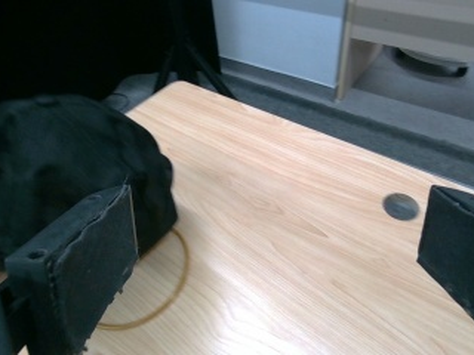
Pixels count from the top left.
<question>How wide is the disc at (x=400, y=206), for grasping purposes, in metres?</question>
<answer>roughly 0.052 m</answer>
<question>Between the cap at (x=48, y=170) and the disc at (x=400, y=206), what's closest to the camera?</question>
<answer>the cap</answer>
